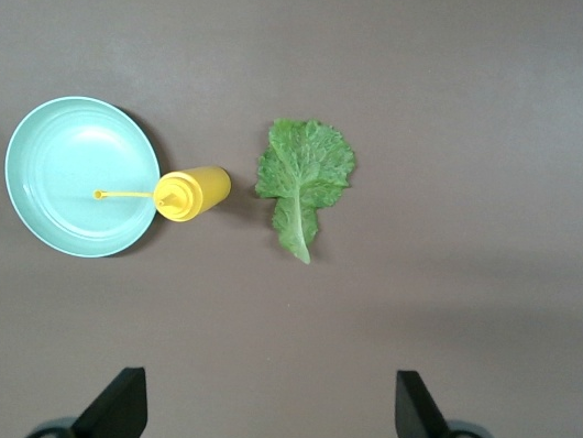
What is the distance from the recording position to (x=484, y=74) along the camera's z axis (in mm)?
495

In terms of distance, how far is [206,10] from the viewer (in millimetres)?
511

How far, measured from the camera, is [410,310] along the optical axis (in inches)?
21.66

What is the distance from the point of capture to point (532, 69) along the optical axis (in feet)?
1.605

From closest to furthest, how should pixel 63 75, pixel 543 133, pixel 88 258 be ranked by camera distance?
pixel 543 133 < pixel 63 75 < pixel 88 258

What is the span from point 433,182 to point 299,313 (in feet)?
0.790

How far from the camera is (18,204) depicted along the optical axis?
0.543 meters

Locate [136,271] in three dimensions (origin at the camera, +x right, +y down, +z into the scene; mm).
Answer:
(-206, 70, 573)

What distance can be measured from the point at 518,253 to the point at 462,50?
25.8 cm

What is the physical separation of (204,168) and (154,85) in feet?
0.442

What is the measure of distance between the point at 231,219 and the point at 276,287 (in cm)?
10.7

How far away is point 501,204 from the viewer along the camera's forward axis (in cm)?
51.8

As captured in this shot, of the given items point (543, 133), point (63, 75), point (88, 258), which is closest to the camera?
point (543, 133)

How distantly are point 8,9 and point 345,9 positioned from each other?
1.352 feet

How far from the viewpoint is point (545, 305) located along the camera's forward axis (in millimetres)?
534

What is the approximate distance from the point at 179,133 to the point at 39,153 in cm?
18.3

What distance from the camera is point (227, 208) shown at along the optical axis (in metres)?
0.549

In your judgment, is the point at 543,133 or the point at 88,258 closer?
the point at 543,133

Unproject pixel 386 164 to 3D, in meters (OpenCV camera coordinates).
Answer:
(0.117, -0.067, 0.523)

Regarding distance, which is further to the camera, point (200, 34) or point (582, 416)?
point (582, 416)

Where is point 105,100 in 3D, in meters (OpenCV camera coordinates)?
(-0.233, -0.148, 0.538)

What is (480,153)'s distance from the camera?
1.674 feet
